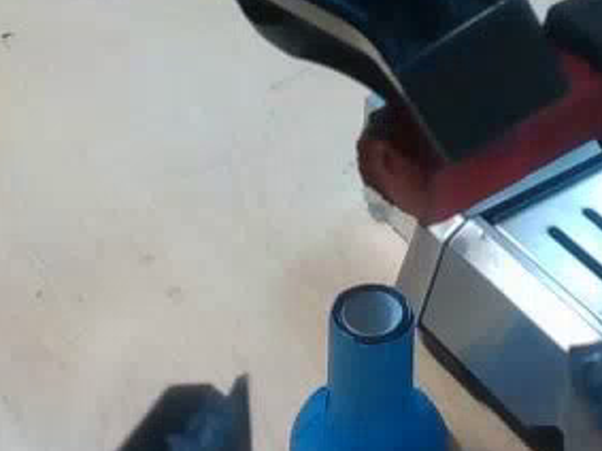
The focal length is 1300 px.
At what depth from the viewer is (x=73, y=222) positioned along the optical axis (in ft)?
1.676

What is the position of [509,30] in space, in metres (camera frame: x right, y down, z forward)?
(0.034, -0.032, 0.208)

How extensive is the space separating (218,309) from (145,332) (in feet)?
0.089

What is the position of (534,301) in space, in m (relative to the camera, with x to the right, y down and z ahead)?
(0.073, 0.024, 0.401)

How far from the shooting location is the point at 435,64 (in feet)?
0.676

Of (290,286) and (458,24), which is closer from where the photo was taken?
(458,24)

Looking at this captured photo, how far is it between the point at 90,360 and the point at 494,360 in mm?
141

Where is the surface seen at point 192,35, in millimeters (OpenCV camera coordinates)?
(-50, -89, 605)

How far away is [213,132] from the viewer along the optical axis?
0.551 metres

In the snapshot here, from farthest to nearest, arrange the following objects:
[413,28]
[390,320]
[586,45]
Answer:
[390,320] > [586,45] > [413,28]

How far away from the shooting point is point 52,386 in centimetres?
45.0

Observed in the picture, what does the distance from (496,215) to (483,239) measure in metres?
0.011

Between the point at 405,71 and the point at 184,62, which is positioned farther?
the point at 184,62

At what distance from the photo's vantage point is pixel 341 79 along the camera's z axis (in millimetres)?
578

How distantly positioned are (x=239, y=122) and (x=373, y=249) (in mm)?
97

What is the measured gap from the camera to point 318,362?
456 millimetres

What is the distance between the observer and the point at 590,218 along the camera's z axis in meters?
0.426

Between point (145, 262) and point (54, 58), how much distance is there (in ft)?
0.463

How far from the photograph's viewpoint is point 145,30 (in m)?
0.608

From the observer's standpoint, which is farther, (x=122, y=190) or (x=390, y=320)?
(x=122, y=190)

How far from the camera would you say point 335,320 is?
0.375 meters

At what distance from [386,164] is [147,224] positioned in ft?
0.900

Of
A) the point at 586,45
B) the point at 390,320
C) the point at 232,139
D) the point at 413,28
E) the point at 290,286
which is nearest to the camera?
the point at 413,28
